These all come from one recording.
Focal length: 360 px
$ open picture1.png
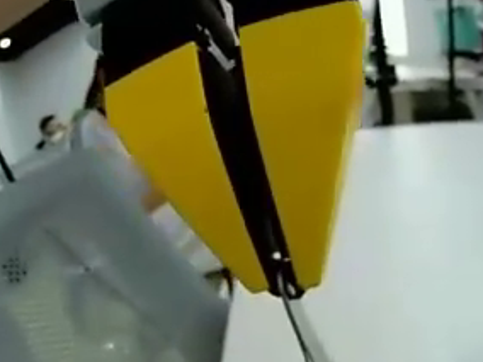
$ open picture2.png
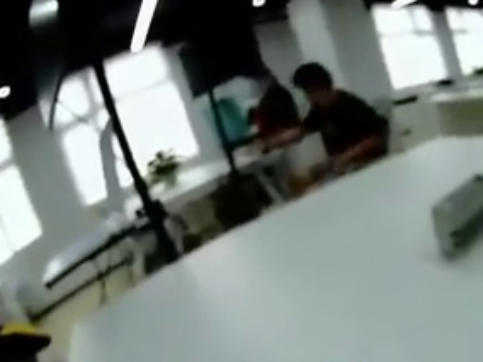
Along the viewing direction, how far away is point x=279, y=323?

37.9 cm

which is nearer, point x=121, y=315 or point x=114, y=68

point x=121, y=315

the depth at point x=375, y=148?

195.3 cm

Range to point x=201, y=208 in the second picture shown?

287.6 cm

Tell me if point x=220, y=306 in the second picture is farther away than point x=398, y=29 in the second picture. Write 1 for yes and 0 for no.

0

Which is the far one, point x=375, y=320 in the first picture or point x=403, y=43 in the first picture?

point x=403, y=43 in the first picture

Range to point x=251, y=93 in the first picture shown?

5.6 cm

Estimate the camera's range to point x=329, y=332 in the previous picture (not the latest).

20.5 cm

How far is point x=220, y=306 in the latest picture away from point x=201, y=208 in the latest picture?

241.3 cm

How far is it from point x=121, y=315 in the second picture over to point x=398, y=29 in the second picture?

569.0 cm

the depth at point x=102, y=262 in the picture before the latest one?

21.8 cm

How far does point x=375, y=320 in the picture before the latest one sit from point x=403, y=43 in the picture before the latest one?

428.6 cm

